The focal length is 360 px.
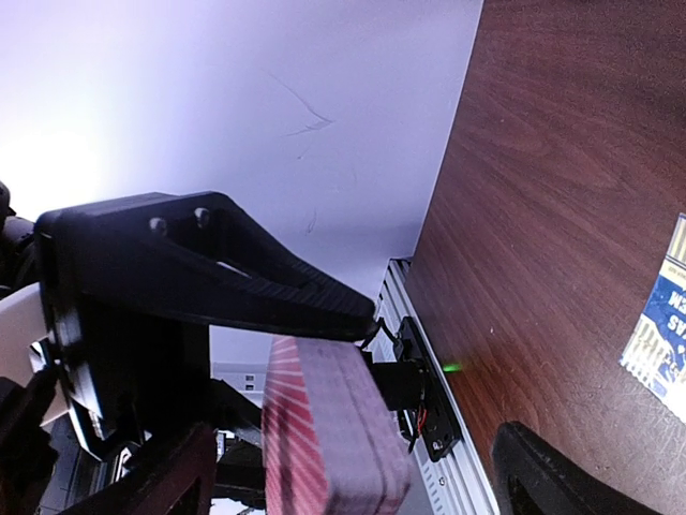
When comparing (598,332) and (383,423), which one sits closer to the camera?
(383,423)

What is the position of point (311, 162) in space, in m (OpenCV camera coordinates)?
(-0.050, -0.126, 0.484)

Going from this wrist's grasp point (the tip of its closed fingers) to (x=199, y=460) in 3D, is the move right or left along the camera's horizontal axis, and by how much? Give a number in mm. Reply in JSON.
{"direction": "left", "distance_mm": 42}

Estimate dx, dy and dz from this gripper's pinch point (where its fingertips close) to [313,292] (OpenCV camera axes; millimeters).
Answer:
(-11, -45, 0)

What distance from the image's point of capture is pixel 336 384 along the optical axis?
0.070 m

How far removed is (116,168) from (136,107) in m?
0.100

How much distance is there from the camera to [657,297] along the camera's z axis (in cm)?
14.2

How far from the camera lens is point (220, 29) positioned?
1.198ft

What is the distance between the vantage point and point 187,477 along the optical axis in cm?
7.4

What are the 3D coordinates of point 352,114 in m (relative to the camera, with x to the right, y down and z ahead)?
(0.005, -0.182, 0.449)

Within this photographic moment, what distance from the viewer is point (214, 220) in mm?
116

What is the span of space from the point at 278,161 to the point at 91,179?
293 mm

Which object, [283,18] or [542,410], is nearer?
[542,410]

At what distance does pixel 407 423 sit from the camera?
477 millimetres

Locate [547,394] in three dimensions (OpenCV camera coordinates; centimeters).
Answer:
(15.4, 10.8, 23.8)

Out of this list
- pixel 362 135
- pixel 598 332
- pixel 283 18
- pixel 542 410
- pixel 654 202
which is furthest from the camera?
pixel 362 135

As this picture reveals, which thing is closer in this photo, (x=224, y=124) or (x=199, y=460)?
(x=199, y=460)

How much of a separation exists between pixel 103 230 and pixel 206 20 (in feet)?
1.334

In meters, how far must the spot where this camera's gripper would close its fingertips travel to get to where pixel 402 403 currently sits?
0.347

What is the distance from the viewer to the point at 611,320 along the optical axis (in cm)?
19.0

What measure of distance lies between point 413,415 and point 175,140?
19.36 inches

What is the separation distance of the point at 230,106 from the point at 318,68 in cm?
12.2

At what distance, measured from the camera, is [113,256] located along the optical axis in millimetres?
79

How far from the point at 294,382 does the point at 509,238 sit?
0.280 metres

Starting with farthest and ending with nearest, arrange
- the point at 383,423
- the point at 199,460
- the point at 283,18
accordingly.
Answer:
the point at 283,18 → the point at 199,460 → the point at 383,423

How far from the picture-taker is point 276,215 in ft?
1.717

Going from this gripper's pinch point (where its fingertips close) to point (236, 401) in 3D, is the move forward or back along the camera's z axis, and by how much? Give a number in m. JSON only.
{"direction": "forward", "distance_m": 0.055}
